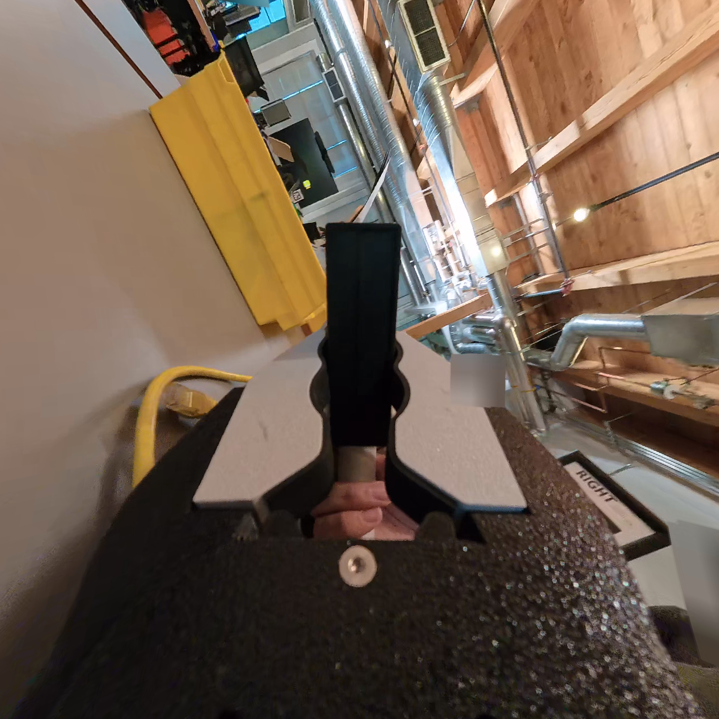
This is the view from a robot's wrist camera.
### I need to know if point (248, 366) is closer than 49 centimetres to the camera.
Yep.

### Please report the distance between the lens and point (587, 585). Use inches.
Approx. 2.0 inches.

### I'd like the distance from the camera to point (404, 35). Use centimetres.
Approx. 310.8 centimetres.

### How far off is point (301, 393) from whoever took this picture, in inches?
Approx. 3.6 inches.

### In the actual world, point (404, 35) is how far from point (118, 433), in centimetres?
Approx. 454.0 centimetres.

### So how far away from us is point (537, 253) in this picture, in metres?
Approx. 3.891 metres.

